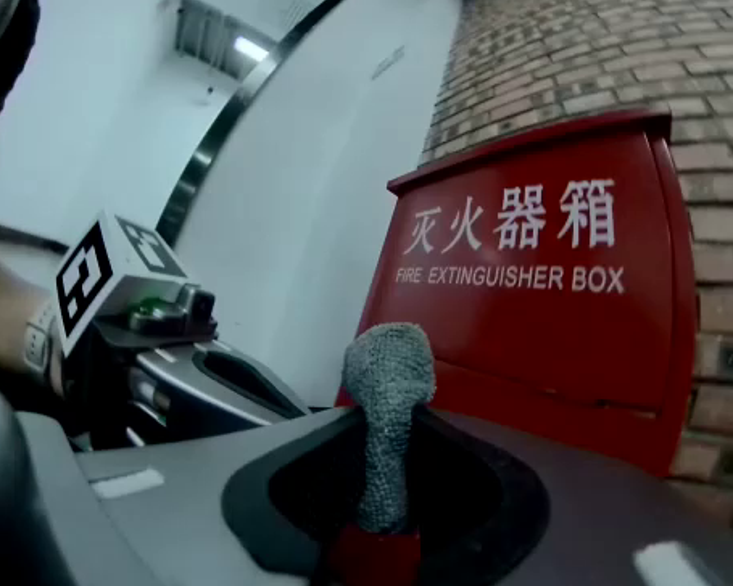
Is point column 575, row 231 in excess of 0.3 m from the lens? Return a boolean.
false

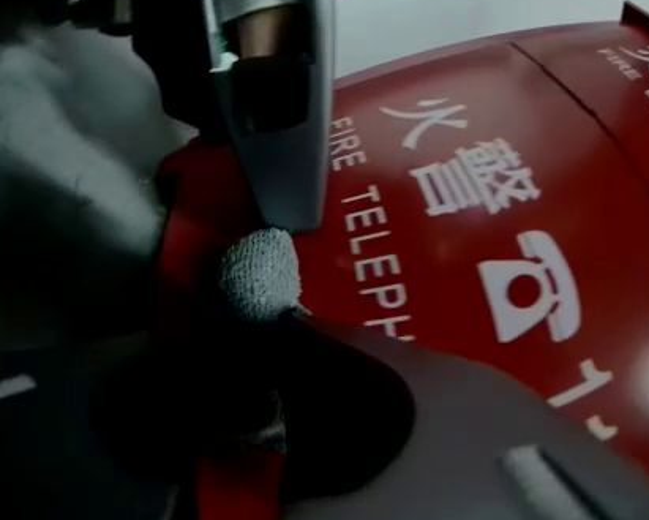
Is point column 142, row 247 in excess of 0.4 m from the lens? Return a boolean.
false

